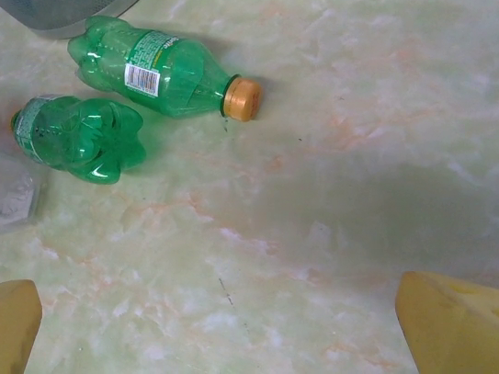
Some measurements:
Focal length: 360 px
teleop here, will the orange-capped green plastic bottle at (167, 73) fit between the pads at 0.1 metres open?
=> yep
